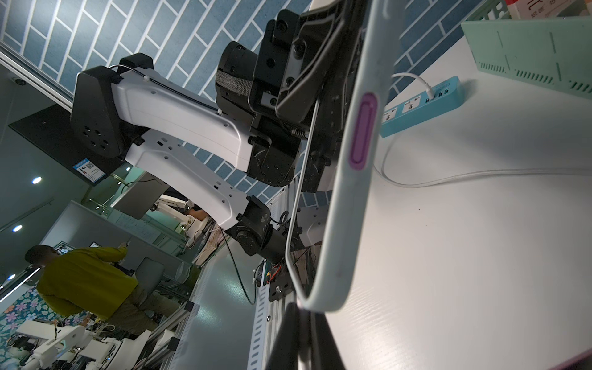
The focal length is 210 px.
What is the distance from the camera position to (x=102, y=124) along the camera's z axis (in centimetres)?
31.4

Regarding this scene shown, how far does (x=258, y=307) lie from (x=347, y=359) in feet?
0.755

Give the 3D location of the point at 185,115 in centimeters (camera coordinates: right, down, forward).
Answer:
(-16.6, -10.2, 30.7)

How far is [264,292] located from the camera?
0.443 metres

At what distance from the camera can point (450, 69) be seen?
43.9cm

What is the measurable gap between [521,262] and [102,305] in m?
2.810

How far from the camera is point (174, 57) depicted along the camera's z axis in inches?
21.04

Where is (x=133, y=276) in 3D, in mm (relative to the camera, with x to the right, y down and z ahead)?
(-1631, 799, 2059)

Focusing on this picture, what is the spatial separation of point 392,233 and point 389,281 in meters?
0.067

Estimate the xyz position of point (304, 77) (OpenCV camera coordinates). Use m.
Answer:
(0.005, -0.076, 0.150)

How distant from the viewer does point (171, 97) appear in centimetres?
30.2

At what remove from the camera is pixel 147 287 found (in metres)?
1.983

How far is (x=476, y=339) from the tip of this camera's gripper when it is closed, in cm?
19.1

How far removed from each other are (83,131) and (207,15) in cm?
36.2

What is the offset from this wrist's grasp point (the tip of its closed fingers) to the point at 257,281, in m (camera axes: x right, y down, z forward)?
(-0.095, 0.150, 0.394)

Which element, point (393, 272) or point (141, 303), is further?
point (141, 303)

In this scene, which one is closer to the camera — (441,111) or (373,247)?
(373,247)

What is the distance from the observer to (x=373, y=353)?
23.1 cm

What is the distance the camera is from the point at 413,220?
0.292m

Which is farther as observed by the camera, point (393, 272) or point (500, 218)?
point (393, 272)

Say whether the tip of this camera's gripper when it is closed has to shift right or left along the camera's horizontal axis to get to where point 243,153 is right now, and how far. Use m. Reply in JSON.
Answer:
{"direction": "left", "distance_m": 0.081}

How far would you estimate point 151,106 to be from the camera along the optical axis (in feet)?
1.007

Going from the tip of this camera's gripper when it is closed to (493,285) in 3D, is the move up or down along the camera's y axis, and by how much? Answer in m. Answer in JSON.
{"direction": "down", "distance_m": 0.033}

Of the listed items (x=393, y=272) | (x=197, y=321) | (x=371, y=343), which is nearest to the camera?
(x=371, y=343)

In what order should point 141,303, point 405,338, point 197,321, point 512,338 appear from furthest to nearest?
point 141,303, point 197,321, point 405,338, point 512,338

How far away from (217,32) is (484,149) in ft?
1.936
